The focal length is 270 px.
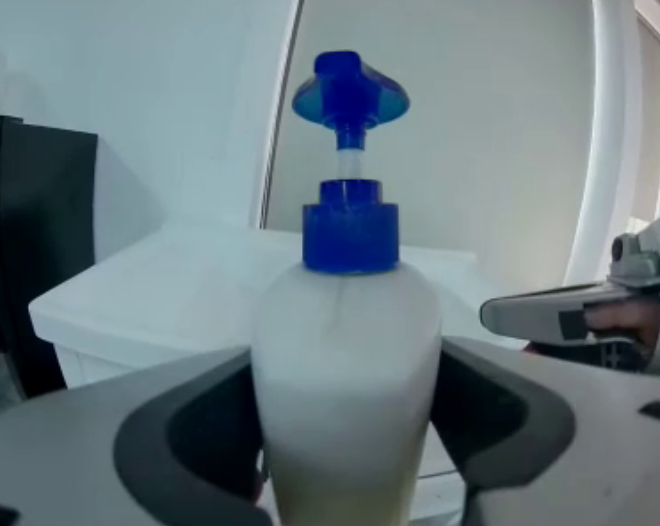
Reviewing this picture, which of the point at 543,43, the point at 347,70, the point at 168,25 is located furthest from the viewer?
the point at 543,43

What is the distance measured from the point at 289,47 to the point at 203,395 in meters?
1.004

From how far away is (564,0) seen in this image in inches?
26.86

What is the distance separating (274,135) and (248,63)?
25.6 centimetres

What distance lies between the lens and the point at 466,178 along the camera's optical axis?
95.6 centimetres

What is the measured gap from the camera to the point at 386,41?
74.1 cm

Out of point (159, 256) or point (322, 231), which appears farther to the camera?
point (159, 256)

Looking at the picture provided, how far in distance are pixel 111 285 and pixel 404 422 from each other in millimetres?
511

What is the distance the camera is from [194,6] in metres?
0.512

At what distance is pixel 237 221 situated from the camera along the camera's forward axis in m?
0.745

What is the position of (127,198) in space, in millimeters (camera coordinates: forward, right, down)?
(683, -605, -167)

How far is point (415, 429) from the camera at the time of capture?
92mm

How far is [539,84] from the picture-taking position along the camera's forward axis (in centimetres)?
84.5

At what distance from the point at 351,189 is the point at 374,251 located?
22mm

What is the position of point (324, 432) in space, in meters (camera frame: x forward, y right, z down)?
(0.085, -0.002, 0.057)

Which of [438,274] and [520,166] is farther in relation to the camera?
[520,166]

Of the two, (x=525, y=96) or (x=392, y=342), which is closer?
(x=392, y=342)

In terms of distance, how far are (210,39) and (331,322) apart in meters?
0.861

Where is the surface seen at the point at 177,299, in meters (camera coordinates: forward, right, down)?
(0.424, -0.253, 0.067)

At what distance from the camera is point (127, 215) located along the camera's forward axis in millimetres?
701

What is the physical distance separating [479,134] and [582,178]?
773 mm

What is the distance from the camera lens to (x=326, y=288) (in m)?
0.087

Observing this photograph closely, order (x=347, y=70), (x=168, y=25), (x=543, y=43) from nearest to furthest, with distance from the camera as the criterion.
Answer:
(x=347, y=70)
(x=168, y=25)
(x=543, y=43)
